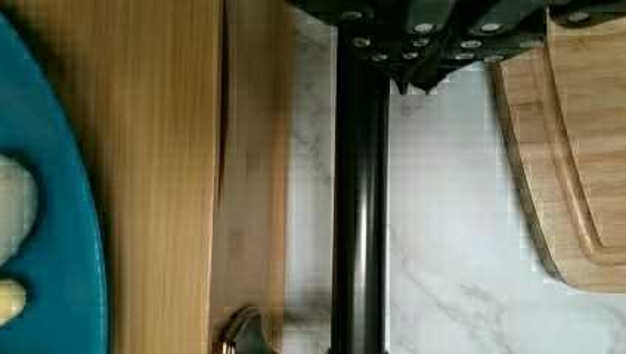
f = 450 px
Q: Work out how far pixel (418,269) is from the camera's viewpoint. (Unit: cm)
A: 26.2 cm
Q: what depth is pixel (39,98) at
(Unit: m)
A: 0.131 m
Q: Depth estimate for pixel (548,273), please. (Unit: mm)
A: 252 mm
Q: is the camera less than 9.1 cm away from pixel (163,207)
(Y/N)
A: N
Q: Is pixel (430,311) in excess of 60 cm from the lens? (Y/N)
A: N
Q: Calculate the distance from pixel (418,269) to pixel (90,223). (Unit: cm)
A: 18.4 cm
